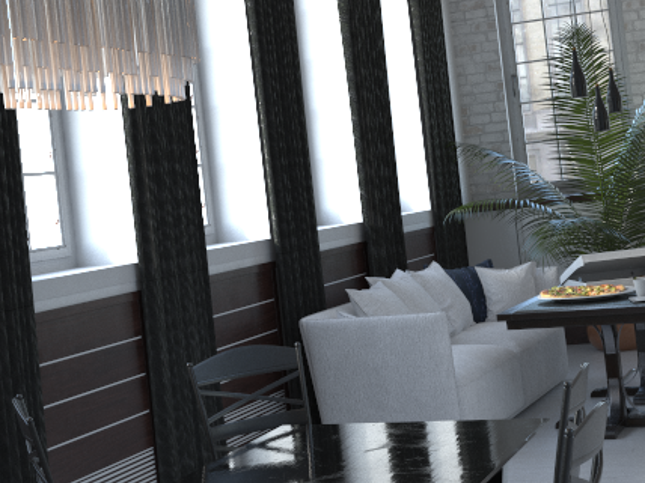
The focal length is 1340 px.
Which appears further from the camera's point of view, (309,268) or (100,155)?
(309,268)

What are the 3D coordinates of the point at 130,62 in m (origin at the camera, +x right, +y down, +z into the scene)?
(-0.36, -0.34, 2.49)

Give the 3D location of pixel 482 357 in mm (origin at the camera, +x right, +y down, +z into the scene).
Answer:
(894, 648, 7675)

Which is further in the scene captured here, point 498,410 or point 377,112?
point 377,112

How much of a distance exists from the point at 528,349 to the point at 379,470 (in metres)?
4.81

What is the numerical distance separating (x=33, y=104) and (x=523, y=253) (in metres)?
5.71

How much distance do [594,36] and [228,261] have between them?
16.1 ft

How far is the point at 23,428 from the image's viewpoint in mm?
3726

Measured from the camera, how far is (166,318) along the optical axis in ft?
20.9

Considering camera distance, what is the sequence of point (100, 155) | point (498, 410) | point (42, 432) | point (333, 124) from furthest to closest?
point (333, 124) → point (498, 410) → point (100, 155) → point (42, 432)

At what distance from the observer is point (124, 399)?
607 centimetres

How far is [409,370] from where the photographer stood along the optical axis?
7.03 m

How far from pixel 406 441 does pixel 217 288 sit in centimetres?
315

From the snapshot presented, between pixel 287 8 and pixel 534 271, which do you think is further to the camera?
pixel 534 271

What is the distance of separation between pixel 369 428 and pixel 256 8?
3866 millimetres

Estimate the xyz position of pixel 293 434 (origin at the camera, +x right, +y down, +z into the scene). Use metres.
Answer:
(-0.10, 0.61, 4.30)

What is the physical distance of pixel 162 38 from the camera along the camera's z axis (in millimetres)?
2582

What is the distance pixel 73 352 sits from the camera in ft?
18.7

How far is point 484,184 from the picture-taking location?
11.6 meters

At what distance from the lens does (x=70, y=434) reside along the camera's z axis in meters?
5.63

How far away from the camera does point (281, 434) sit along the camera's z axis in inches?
170

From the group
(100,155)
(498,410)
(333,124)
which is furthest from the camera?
(333,124)

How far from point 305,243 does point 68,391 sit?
8.30 feet
